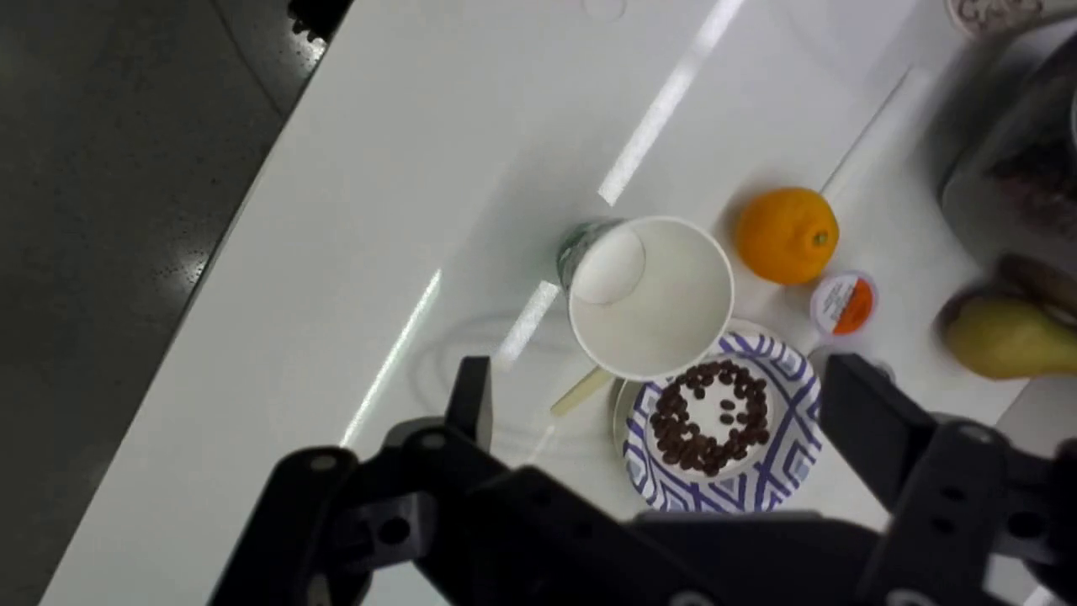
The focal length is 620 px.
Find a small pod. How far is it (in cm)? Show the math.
Position in the image: (844, 304)
Endpoints: (809, 312), (876, 295)
Size in the image = √((876 - 809)² + (312 - 295)²) = 69 px
Physical size ≈ 4.7 cm
Distance = focal length · physical size / size in the image = 620 · 4.7 / 69 = 42.2 cm
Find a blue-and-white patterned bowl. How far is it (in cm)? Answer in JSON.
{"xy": [787, 404], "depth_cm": 46.1}
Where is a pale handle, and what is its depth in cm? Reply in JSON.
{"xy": [583, 390], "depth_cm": 44.7}
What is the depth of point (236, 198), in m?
1.256
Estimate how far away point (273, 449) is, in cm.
42.6
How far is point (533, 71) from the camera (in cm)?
38.4
